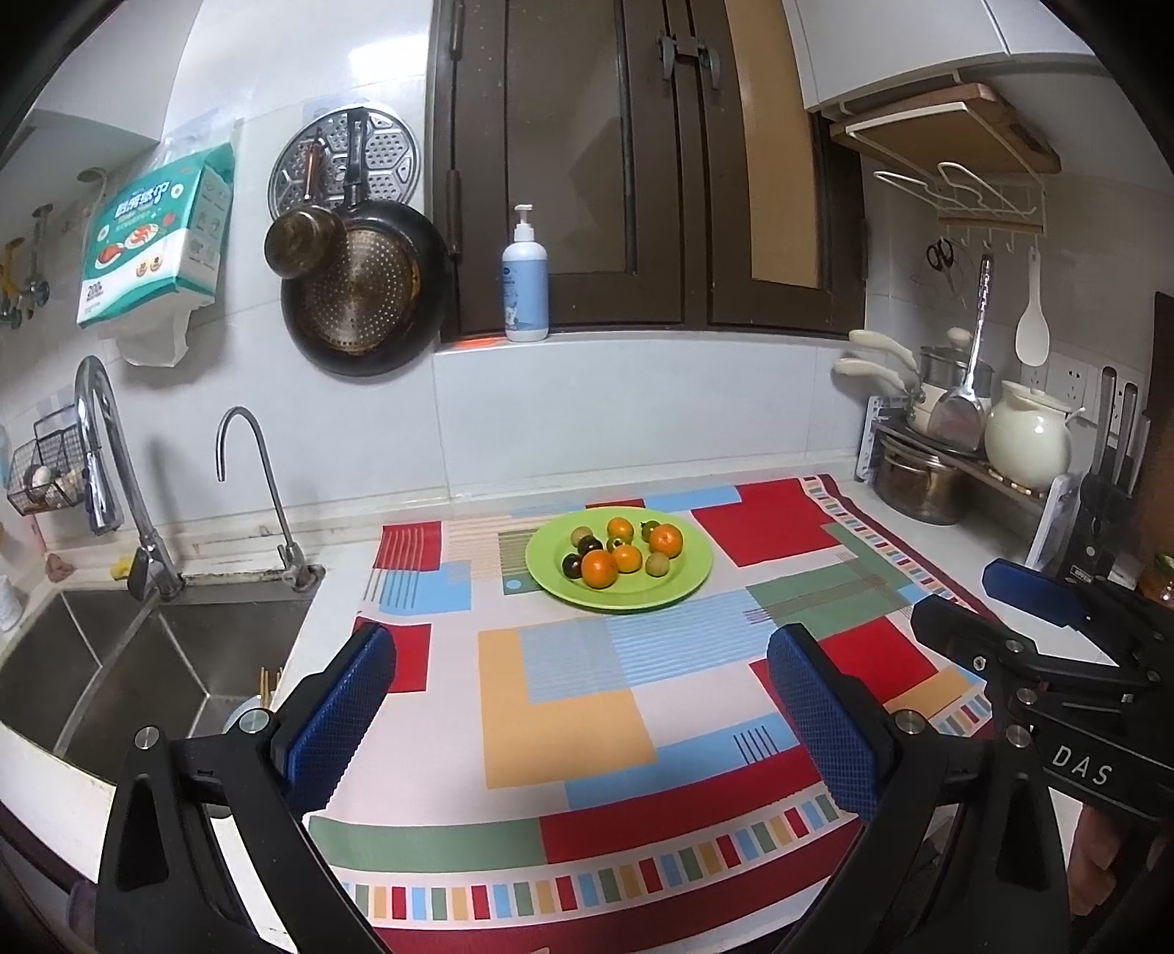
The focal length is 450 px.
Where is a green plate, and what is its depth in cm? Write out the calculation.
Pixel: (637, 591)
Endpoints: (525, 558), (712, 558)
Span in the image = 712 - 525 = 187 px
True span ≈ 21.7 cm
Depth = focal length * true span / span in the image = 450 * 21.7 / 187 = 52.2 cm
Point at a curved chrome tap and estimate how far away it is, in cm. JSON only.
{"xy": [299, 571], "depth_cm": 50.9}
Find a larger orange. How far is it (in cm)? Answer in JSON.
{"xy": [601, 571], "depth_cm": 47.2}
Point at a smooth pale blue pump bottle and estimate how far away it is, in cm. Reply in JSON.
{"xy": [523, 260], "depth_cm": 50.8}
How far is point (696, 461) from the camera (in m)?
0.678
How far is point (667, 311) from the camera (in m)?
0.638
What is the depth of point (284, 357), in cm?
48.4
